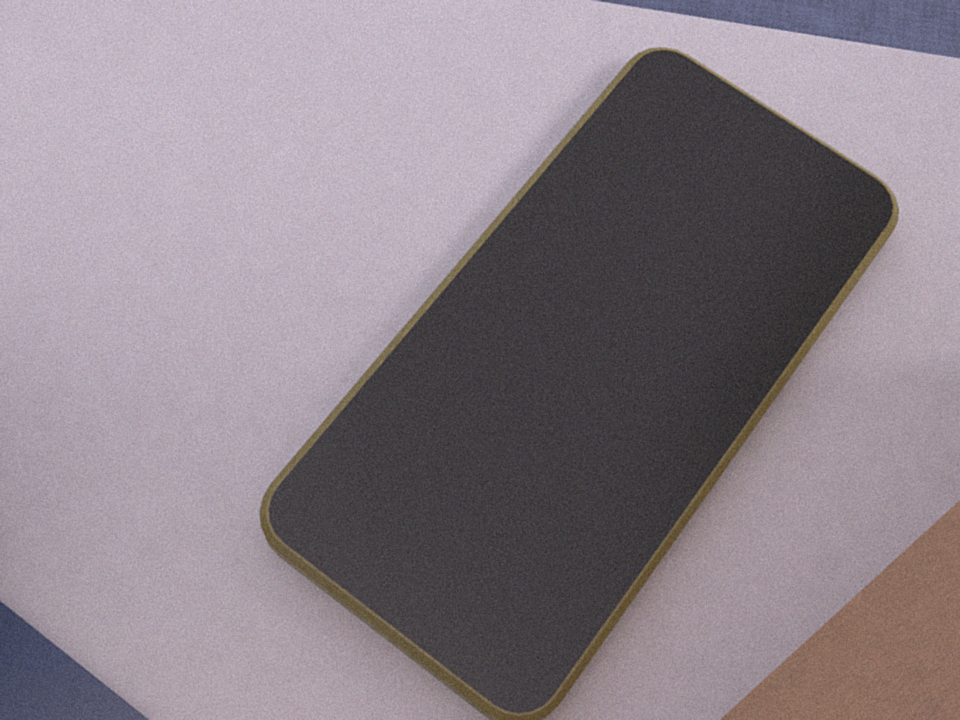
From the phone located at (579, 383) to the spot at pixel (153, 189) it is 11 cm.
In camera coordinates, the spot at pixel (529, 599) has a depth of 27 cm.
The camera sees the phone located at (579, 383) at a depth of 28 cm.
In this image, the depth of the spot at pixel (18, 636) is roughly 26 cm.
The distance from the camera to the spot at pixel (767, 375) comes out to 29 cm.
